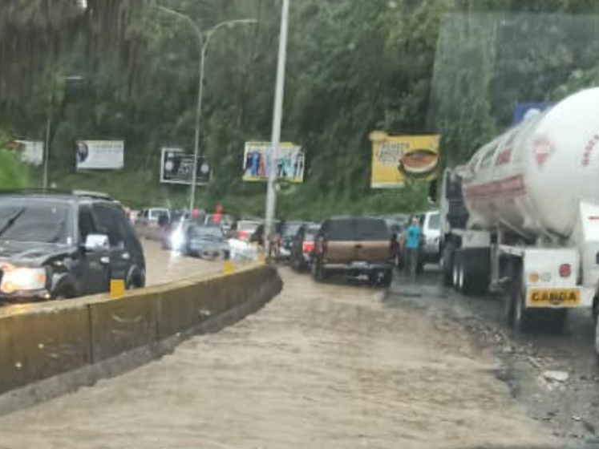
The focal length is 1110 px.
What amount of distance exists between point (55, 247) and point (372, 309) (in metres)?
9.80

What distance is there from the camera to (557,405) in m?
10.2

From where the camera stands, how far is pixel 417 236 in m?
33.2

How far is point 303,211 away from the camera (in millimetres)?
62386

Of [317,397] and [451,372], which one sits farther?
[451,372]

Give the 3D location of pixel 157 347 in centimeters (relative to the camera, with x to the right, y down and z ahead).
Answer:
(-152, 132, 1179)

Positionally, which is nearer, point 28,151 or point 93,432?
point 93,432

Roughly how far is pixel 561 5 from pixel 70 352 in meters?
34.6

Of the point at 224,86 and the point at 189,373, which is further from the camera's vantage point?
the point at 224,86

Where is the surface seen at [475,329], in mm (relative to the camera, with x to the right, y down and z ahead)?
(2740, 1638, 17216)

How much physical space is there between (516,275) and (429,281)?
14095 mm

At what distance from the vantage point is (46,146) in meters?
63.2

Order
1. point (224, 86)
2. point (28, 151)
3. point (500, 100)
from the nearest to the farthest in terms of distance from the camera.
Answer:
point (500, 100) < point (28, 151) < point (224, 86)

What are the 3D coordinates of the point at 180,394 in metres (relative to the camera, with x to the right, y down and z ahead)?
(-1.02, 1.46, 9.45)

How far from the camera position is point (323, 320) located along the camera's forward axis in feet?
58.3

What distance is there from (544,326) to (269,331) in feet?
13.4

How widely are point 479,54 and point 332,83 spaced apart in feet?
74.2

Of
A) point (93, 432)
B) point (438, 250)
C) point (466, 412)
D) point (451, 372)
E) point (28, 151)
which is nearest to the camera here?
point (93, 432)

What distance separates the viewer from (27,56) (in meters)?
27.3

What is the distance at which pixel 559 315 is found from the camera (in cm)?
1604

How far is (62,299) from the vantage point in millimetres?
11191

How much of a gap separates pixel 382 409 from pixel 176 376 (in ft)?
7.22

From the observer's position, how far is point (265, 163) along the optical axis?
6260 cm
